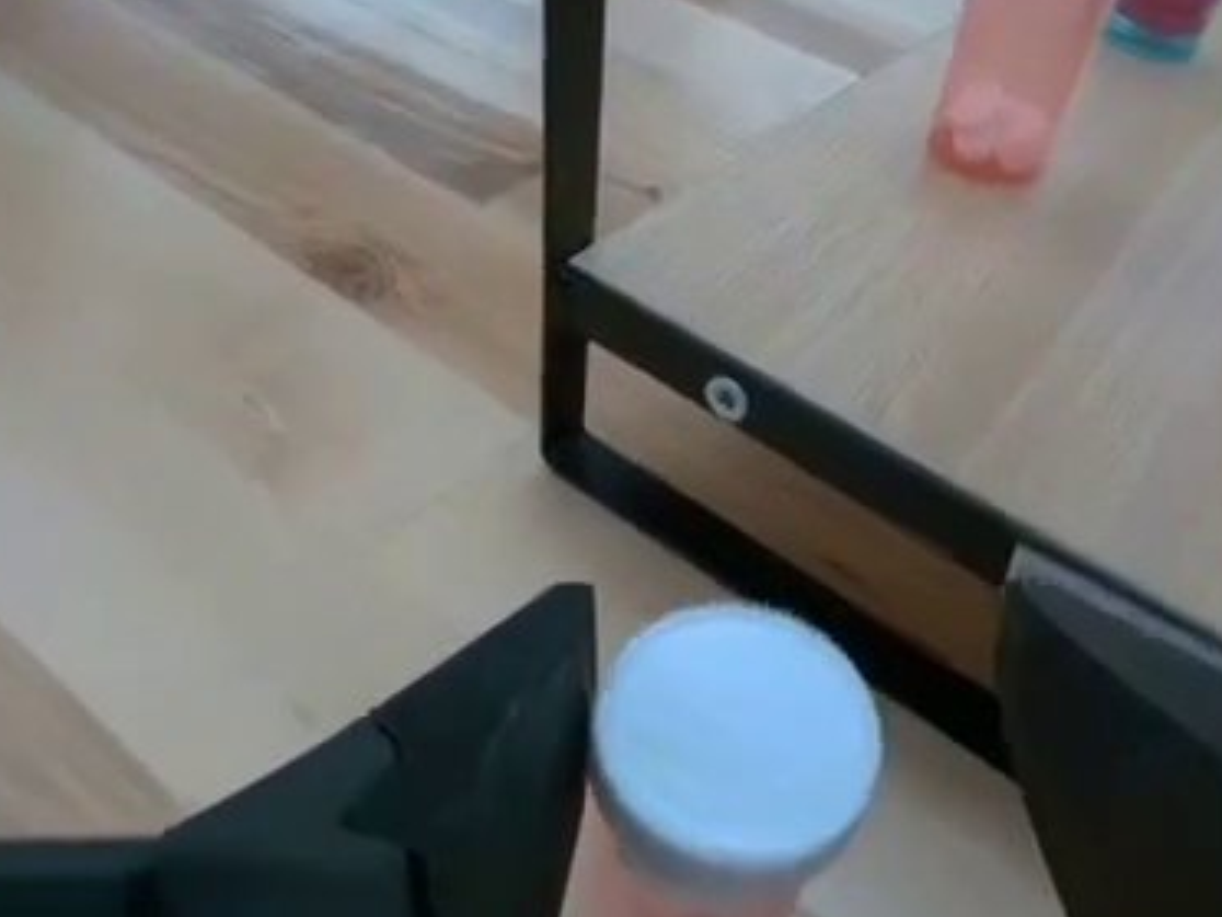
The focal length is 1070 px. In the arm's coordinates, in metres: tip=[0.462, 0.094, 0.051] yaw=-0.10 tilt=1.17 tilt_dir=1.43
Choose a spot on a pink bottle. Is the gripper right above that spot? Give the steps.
Pink bottle: pixel (734, 803)
Spot straight below the gripper: (736, 892)
Gap right in the image ≈ -0.009 m
Gap up in the image ≈ -0.023 m, ignoring height (the point only appears above the landing spot because of the viewpoint)
Image right, in the arm's axes = (cos(yaw), sin(yaw)) = (cos(-0.10), sin(-0.10)) = (0.995, -0.100)
Image up, in the arm's axes = (-sin(yaw), cos(yaw)) = (0.100, 0.995)
Move = gap right * image right + gap up * image up = -0.009 * (0.995, -0.100) + (-0.023) * (0.100, 0.995) = (-0.011, -0.022) m
Target = tip + move = (0.462, 0.094) + (-0.011, -0.022) = (0.451, 0.072) m
Distance to move = sqrt((-0.011)^2 + (-0.022)^2) = 0.025 m
Lined up (within 0.02 m)? 0.025 >= 0.02, so no
